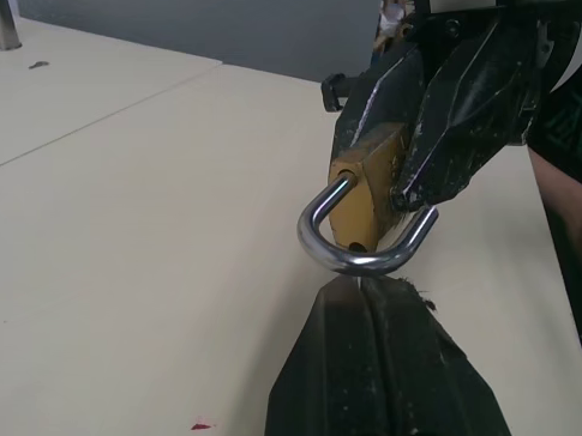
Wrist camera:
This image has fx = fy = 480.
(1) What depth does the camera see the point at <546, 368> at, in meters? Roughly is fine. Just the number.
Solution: 0.23
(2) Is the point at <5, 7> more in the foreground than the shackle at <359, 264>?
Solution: no
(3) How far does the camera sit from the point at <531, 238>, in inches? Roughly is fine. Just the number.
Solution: 13
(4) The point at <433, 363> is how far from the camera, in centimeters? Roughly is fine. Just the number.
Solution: 6
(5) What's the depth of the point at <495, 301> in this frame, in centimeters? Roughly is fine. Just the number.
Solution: 27
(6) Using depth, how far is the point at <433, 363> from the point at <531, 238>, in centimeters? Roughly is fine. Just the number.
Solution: 31
